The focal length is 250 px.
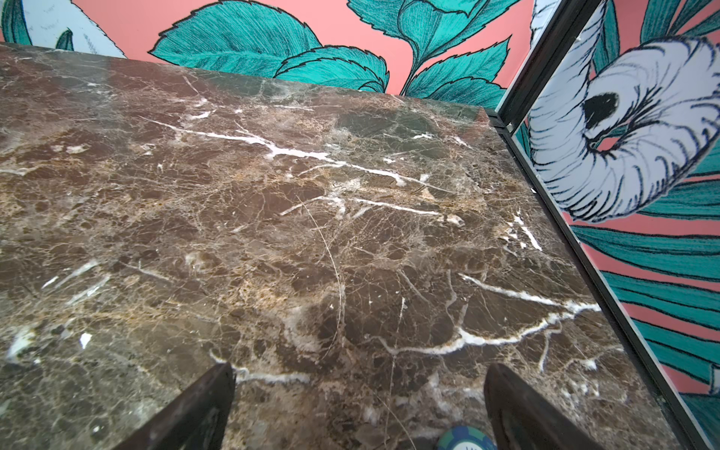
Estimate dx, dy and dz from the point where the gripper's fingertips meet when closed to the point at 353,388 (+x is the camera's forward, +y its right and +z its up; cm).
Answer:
(5.4, -0.1, -3.5)

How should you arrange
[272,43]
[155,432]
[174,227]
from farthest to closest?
1. [272,43]
2. [174,227]
3. [155,432]

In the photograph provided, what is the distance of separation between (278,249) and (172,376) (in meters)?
0.093

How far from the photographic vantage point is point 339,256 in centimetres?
19.9

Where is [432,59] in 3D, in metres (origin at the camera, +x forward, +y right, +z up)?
(0.369, 0.110, 0.239)

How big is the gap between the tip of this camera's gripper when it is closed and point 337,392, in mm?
64

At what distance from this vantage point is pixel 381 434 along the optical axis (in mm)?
138

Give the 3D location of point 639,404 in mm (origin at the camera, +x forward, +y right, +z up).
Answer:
(165, 186, -105)

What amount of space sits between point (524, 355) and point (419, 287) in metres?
0.081

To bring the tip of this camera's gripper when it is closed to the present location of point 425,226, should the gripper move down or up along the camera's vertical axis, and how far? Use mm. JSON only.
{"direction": "up", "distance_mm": 56}

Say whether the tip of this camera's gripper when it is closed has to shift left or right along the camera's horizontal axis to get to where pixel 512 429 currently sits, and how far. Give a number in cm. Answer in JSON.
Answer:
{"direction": "right", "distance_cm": 5.0}

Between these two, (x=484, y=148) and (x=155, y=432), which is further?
(x=484, y=148)

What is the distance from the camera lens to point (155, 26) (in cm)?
33.0

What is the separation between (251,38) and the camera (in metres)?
0.344

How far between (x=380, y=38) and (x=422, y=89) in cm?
9.5

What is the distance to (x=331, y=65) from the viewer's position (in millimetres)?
371

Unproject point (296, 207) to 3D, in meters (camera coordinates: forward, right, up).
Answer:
(0.220, -0.053, 0.021)

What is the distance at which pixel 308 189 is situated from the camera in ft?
0.770

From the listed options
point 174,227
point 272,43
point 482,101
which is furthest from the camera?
point 482,101

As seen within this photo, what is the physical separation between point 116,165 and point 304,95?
210mm

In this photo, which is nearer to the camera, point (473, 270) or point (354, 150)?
point (473, 270)

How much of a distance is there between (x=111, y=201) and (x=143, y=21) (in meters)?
0.279

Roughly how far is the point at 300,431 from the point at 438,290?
124mm

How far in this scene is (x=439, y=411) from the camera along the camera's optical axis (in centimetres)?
14.8

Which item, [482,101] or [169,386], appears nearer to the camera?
[169,386]

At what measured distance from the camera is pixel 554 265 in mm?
223

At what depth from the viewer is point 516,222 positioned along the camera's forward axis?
247 millimetres
